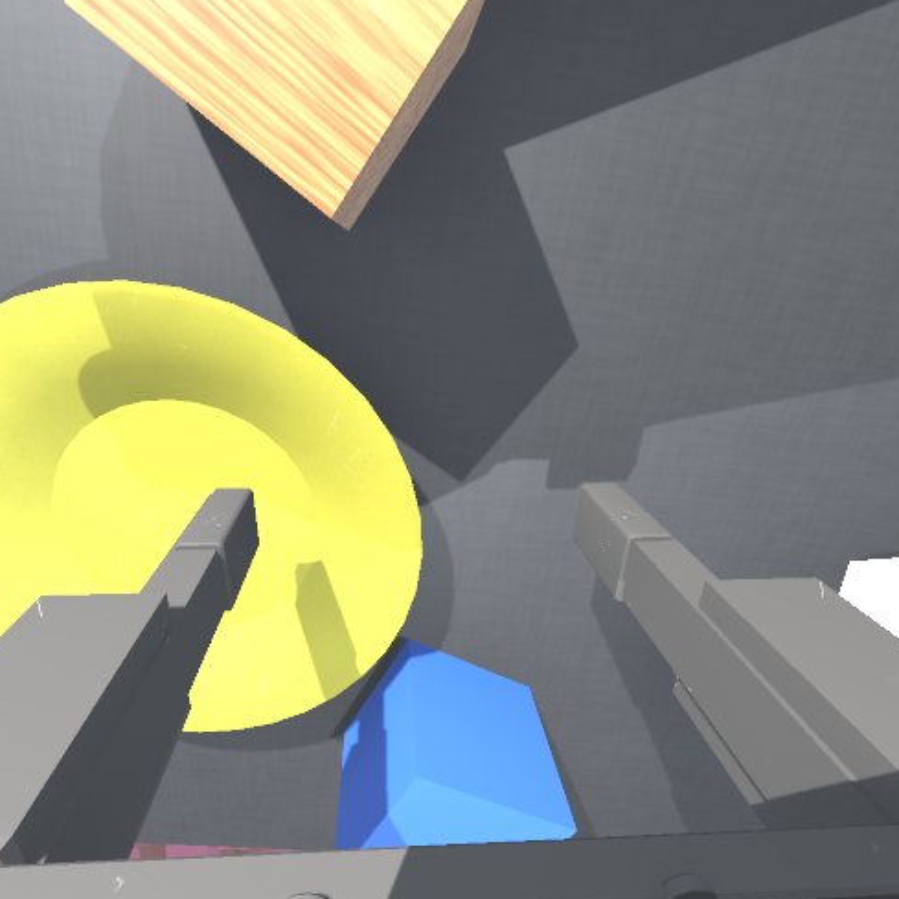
Left of the end effector or right of it, where's the block at <296, 56>? -> left
I want to touch the cube at <447, 760>. How should I move, in my own frame? -> right by 0.8 centimeters / down by 7.0 centimeters / back by 1.8 centimeters
Give me the in-plane correction for aiming the gripper at the plate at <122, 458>. -> left by 8.6 centimeters / up by 0.8 centimeters
Left or right: which way must the jaws travel to line up with the point at <22, 181>? -> left
